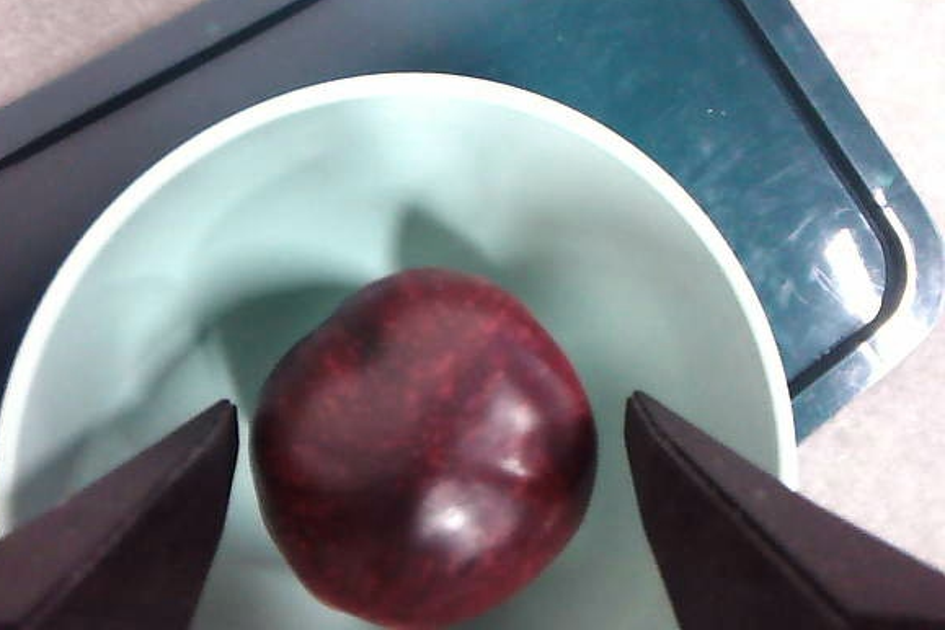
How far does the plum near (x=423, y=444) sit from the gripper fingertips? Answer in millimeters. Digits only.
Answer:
16
